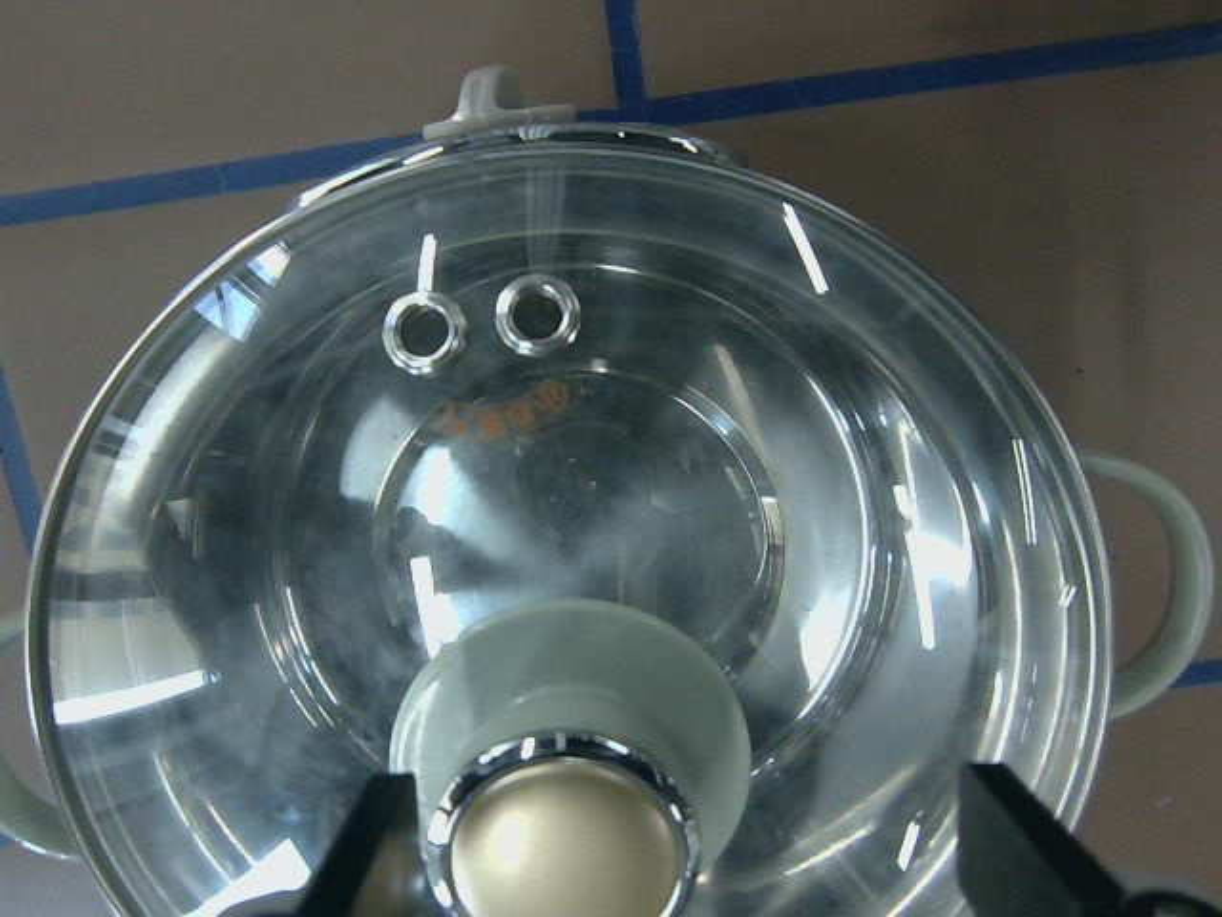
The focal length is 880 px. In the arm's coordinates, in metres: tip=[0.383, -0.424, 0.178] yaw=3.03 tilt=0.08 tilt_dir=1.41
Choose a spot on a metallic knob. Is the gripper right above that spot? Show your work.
Metallic knob: at (566, 839)
Going straight down, the gripper lands at: (682, 784)
Error right in the image ≈ -0.020 m
Error up in the image ≈ 0.002 m
Image right, in the arm's axes = (cos(yaw), sin(yaw)) = (cos(3.03), sin(3.03)) = (-0.994, 0.111)
Image up, in the arm's axes = (-sin(yaw), cos(yaw)) = (-0.111, -0.994)
Move = error right × image right + error up × image up = -0.020 × (-0.994, 0.111) + 0.002 × (-0.111, -0.994) = (0.020, -0.004) m
Target = tip + move = (0.383, -0.424) + (0.020, -0.004) = (0.403, -0.428) m
Length of the move = √(0.020² + (-0.004)²) = 0.02040 m
Lined up (within 0.02 m)? 0.02040 ≥ 0.02, so no
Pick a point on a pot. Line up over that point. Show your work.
Pot: at (770, 568)
Going straight down, the gripper lands at: (682, 784)
Error right in the image ≈ 0.031 m
Error up in the image ≈ 0.013 m
Image right, in the arm's axes = (cos(yaw), sin(yaw)) = (cos(3.03), sin(3.03)) = (-0.994, 0.111)
Image up, in the arm's axes = (-sin(yaw), cos(yaw)) = (-0.111, -0.994)
Move = error right × image right + error up × image up = 0.031 × (-0.994, 0.111) + 0.013 × (-0.111, -0.994) = (-0.032, -0.009) m
Target = tip + move = (0.383, -0.424) + (-0.032, -0.009) = (0.351, -0.433) m
Length of the move = √((-0.032)² + (-0.009)²) = 0.033 m
Lined up to begin with (within 0.02 m)? 0.033 ≥ 0.02, so no
